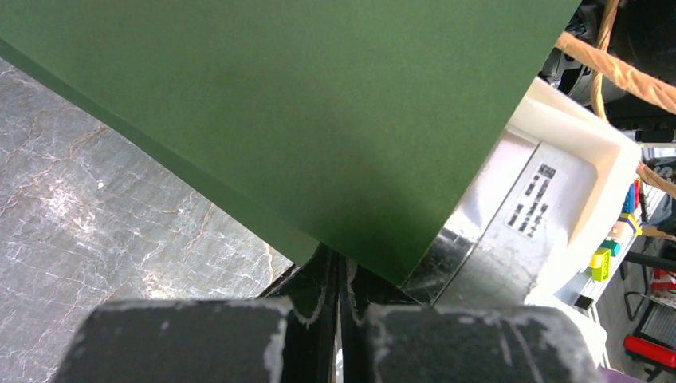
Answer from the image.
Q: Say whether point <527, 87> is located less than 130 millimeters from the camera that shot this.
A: Yes.
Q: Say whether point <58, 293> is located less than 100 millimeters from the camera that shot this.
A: No.
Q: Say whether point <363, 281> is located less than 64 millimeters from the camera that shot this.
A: No.
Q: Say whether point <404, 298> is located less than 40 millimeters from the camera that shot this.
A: No.
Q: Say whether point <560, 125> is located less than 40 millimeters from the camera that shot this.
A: No.
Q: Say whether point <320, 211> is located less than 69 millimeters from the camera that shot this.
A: No.
